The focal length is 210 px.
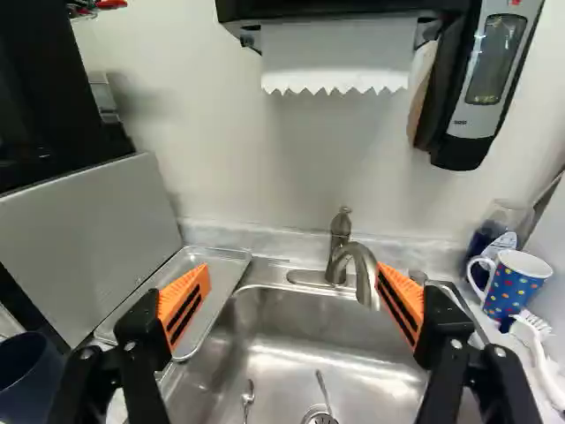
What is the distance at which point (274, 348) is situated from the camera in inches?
23.85

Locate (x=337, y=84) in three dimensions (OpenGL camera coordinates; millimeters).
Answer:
(63, 188, -286)

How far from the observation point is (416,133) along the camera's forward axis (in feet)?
1.52

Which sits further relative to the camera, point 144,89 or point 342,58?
point 144,89

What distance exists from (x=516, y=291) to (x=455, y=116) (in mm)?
369

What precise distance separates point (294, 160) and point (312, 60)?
0.906 ft

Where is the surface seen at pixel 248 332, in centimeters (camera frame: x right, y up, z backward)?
(-12.3, -31.6, -60.1)

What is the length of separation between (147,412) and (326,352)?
1.989 ft

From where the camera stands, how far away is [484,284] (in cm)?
48.4

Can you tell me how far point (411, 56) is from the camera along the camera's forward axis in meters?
0.27

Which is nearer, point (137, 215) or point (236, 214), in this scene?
point (137, 215)

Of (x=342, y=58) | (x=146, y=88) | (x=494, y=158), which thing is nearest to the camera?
(x=342, y=58)

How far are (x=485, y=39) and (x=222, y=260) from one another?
73.8cm

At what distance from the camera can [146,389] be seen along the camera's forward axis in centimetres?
8.6

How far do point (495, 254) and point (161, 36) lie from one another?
2.947 ft

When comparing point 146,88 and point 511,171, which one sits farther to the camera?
point 146,88

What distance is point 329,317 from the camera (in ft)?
1.82

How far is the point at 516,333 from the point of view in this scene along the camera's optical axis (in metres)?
0.42

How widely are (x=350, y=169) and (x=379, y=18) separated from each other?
0.31 metres

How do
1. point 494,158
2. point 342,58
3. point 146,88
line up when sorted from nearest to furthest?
1. point 342,58
2. point 494,158
3. point 146,88

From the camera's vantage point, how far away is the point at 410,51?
0.861 feet

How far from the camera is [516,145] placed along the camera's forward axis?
0.43m

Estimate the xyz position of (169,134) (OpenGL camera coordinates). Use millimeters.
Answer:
(-337, 240, -575)
